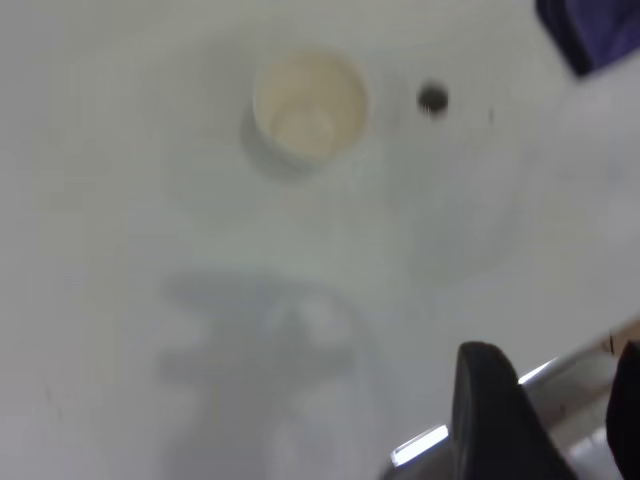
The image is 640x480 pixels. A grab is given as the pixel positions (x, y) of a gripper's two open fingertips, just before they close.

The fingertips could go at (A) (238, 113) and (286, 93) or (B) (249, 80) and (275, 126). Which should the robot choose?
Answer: A

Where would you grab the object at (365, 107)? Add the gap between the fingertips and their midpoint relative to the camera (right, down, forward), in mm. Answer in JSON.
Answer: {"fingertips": [[262, 52], [309, 104]], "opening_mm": 64, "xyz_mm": [-37, -156, 567]}

